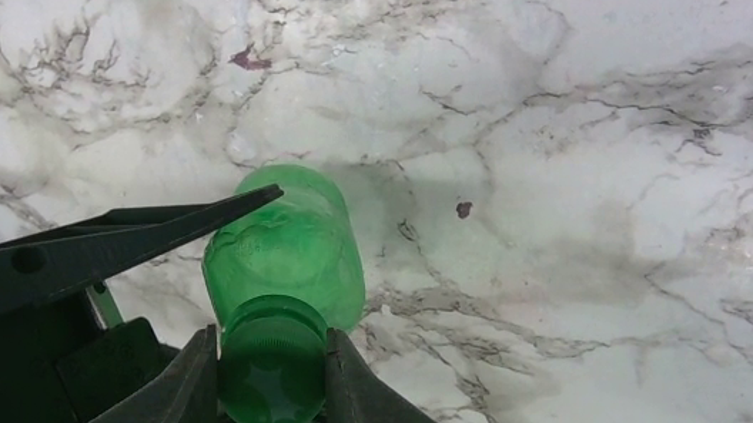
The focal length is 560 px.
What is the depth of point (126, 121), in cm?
37.9
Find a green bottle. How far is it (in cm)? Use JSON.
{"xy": [283, 269], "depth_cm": 18.3}
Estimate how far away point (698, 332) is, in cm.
25.7
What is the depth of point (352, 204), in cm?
31.9
